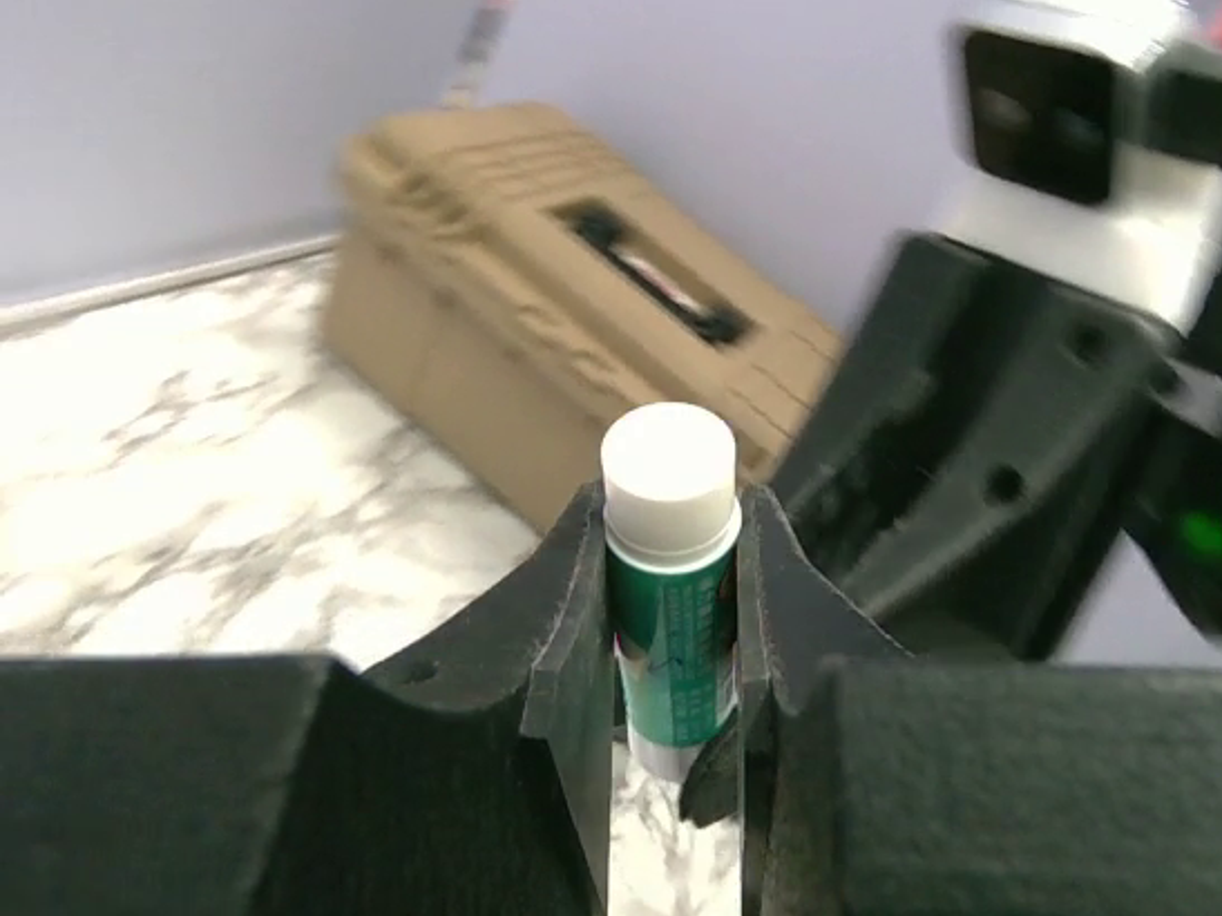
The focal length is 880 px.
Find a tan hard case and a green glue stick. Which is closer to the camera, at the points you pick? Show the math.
Tan hard case: at (514, 334), depth ≈ 60.3 cm
Green glue stick: at (666, 456), depth ≈ 11.4 cm
Comparison: 11.4 < 60.3
Answer: green glue stick
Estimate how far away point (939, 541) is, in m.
0.173
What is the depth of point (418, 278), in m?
0.640
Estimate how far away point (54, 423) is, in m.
0.558
